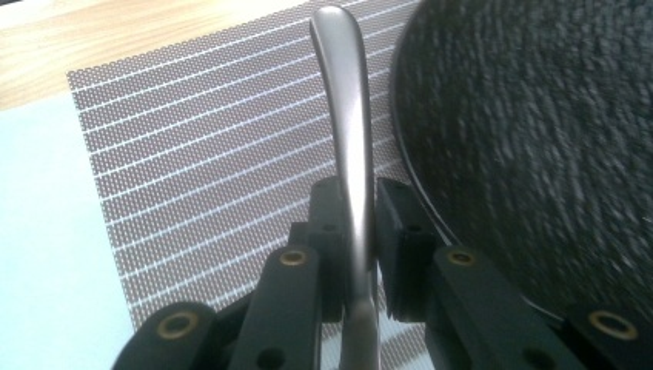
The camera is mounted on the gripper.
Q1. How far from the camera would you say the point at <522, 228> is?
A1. Roughly 14.8 cm

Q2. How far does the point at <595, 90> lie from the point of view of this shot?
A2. Roughly 17.8 cm

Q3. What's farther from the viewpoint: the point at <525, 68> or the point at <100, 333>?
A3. The point at <525, 68>

